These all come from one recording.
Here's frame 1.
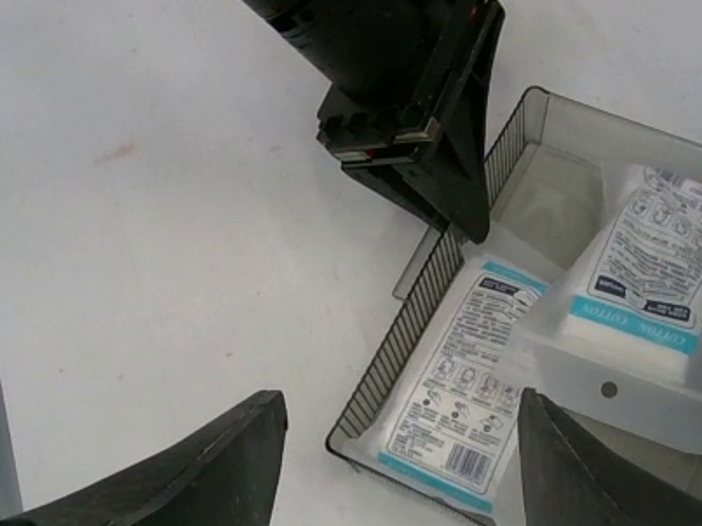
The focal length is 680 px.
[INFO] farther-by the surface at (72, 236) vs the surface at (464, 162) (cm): 12.1
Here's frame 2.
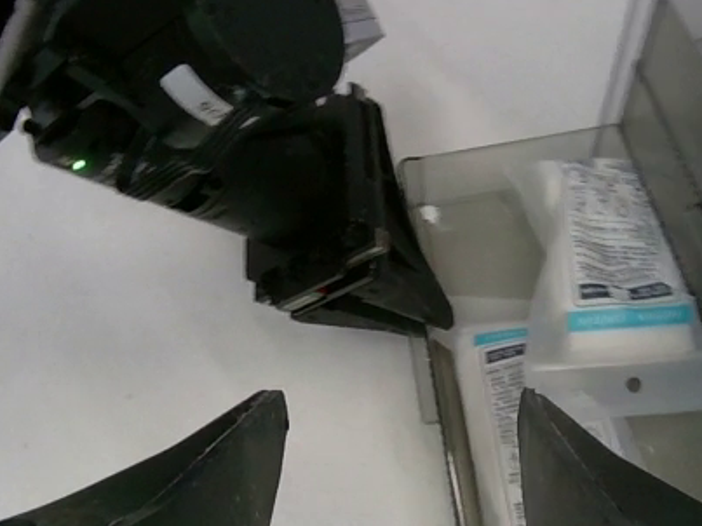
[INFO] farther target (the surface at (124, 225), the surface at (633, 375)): surface at (124, 225)
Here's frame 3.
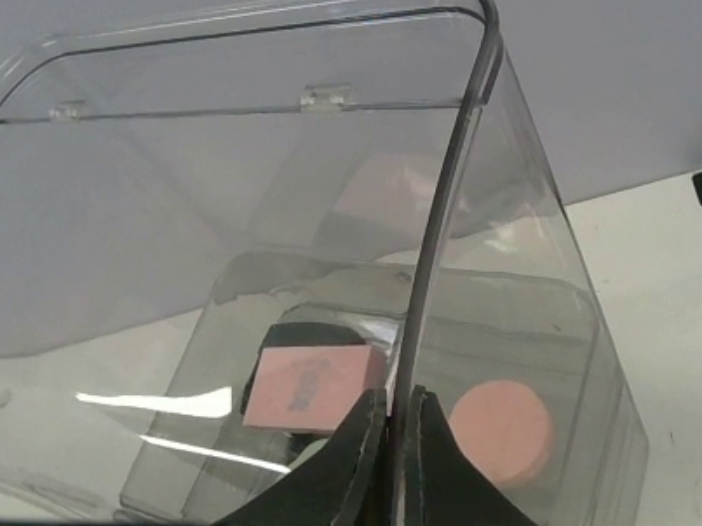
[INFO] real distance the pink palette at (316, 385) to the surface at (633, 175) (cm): 31.8
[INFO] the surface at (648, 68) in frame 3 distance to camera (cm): 44.8
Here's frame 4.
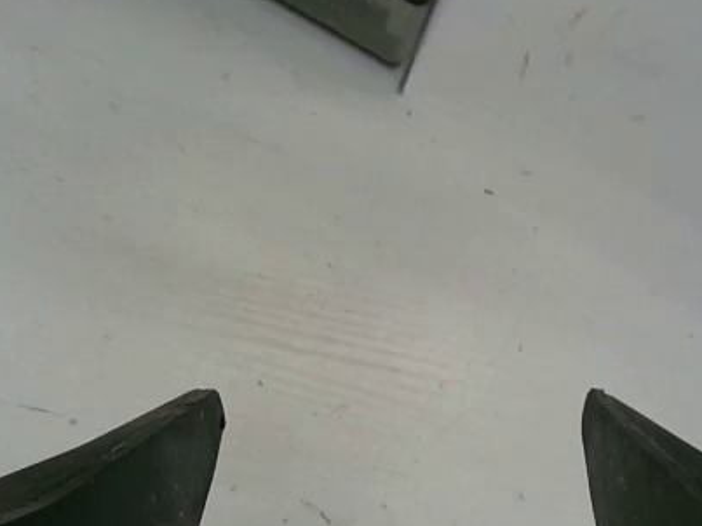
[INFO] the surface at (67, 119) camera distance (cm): 30.2
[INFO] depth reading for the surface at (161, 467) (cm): 11.8
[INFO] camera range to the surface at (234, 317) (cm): 29.0
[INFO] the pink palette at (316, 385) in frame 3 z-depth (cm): 36.3
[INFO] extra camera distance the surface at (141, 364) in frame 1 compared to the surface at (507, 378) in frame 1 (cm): 9.4
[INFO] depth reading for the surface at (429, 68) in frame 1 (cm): 31.5
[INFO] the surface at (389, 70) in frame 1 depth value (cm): 32.2
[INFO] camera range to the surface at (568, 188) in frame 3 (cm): 53.9
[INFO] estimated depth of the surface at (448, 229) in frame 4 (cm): 31.0
